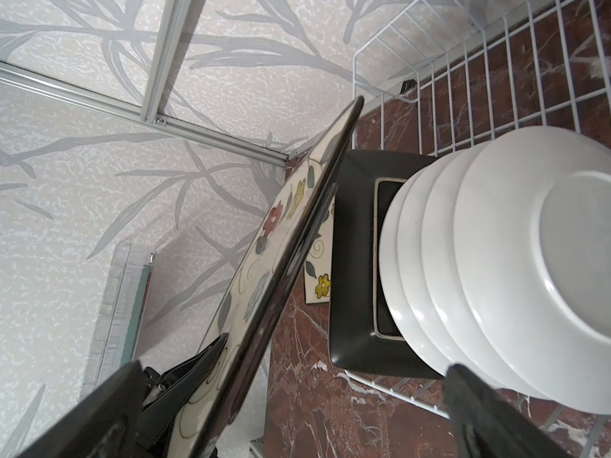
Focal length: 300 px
[INFO] axial distance tip to the black-backed square plate at 354,267: 16.4 cm
[INFO] required lateral move for the black-backed square plate at 354,267: right
